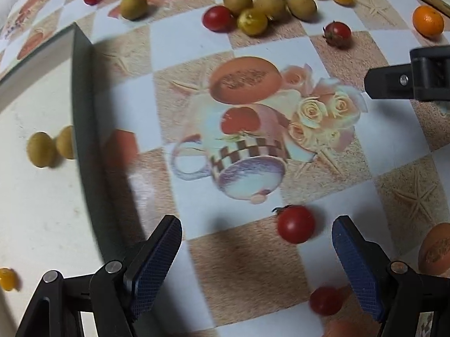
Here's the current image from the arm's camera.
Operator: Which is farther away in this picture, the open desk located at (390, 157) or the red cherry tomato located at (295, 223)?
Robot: The open desk is deeper.
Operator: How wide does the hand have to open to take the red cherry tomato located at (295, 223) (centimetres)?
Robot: Approximately 2.3 cm.
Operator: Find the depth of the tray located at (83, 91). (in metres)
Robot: Looks like 0.143 m.
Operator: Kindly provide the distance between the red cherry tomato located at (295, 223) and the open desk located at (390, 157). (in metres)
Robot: Roughly 0.090 m in a straight line.
